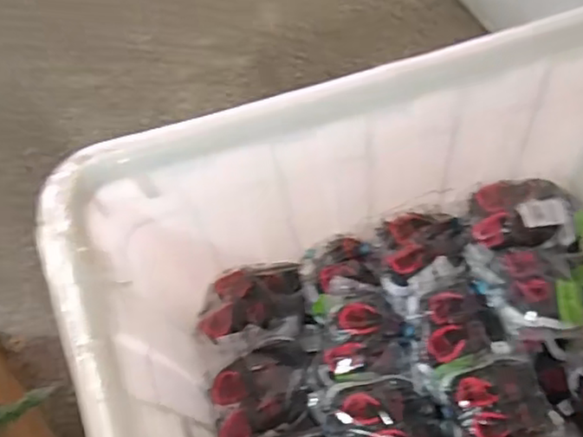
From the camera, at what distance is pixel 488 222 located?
44.74 inches

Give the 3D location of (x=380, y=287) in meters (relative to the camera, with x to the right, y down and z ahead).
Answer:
(0.164, 0.128, 1.144)

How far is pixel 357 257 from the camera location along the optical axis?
3.871 feet

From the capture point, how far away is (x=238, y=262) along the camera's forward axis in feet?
3.892

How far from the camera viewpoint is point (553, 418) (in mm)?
1018

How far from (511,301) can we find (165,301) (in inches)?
22.95

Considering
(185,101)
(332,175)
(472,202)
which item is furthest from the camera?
(185,101)

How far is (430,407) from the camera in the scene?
1047 mm

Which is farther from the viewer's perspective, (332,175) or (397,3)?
(397,3)

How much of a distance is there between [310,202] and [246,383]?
32.3cm

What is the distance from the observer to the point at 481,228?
113.9 centimetres

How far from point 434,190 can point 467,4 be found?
0.769m

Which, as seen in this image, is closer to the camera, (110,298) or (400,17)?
(110,298)

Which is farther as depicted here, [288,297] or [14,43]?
[14,43]

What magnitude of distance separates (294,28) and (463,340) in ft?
3.261

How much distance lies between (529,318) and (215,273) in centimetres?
56.0

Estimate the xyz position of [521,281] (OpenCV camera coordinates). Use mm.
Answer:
(395, 107, 1047)

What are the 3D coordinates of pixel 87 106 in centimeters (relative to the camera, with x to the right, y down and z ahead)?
(-49.3, -26.2, 177.9)

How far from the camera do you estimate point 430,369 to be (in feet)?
3.442

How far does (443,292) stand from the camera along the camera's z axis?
1109 mm

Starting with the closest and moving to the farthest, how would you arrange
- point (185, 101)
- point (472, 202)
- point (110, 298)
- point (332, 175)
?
point (110, 298) < point (332, 175) < point (472, 202) < point (185, 101)

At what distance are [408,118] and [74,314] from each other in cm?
52.7

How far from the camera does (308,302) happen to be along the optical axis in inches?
46.27
